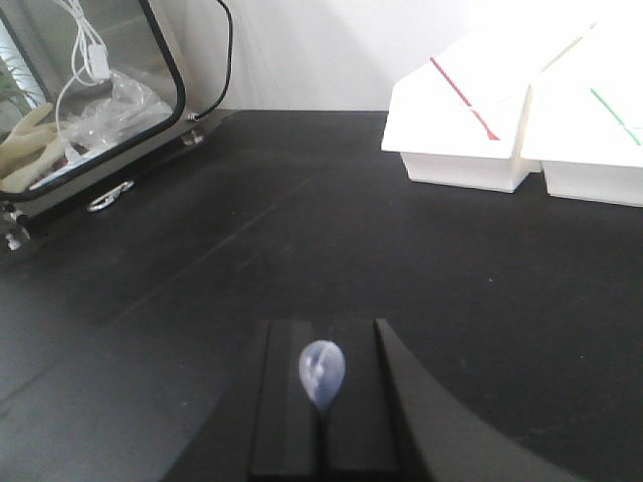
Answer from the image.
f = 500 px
What's the depth to the dropper @ (322, 372)? Tell me briefly.

Roughly 9.2 centimetres from the viewpoint.

What's the depth to the surface at (130, 261)? Tell me briefly.

Roughly 64.2 centimetres from the viewpoint.

What's the depth to the surface at (323, 167)? Tell me briefly.

Roughly 74.5 centimetres from the viewpoint.

What's the depth to the surface at (100, 122)? Tell me briefly.

Roughly 87.1 centimetres from the viewpoint.

What's the depth to the surface at (386, 246)? Tell me briefly.

Roughly 51.0 centimetres from the viewpoint.

What's the depth to the surface at (227, 93)? Tell me briefly.

Roughly 111.2 centimetres from the viewpoint.

